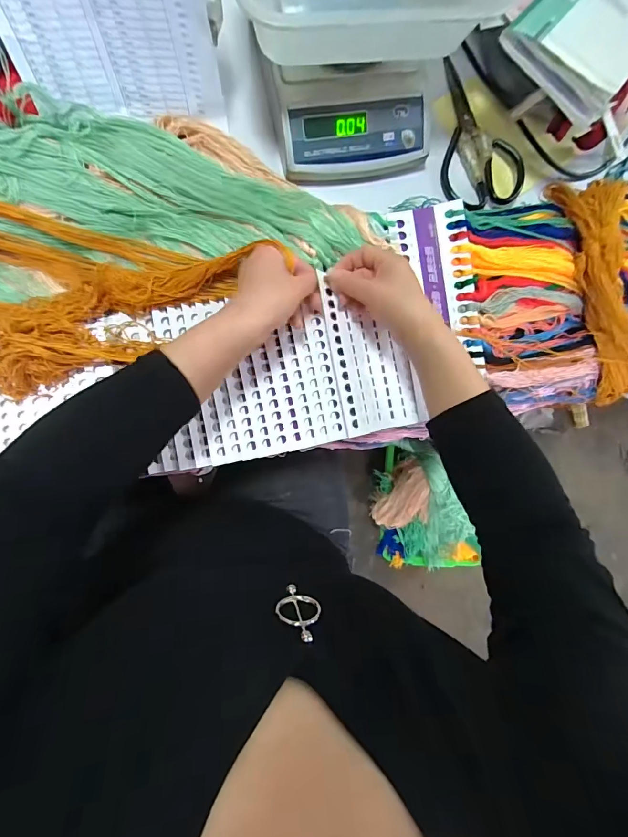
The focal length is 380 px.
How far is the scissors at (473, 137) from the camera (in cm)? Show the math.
Edges: (451, 61), (447, 199)
Physical span across the line of sight ≈ 18.4 cm
Span in the image = √((451 - 447)² + (199 - 61)²) = 138 px
Distance = focal length × physical span / span in the image = 380 × 18.4 / 138 = 50.7 cm
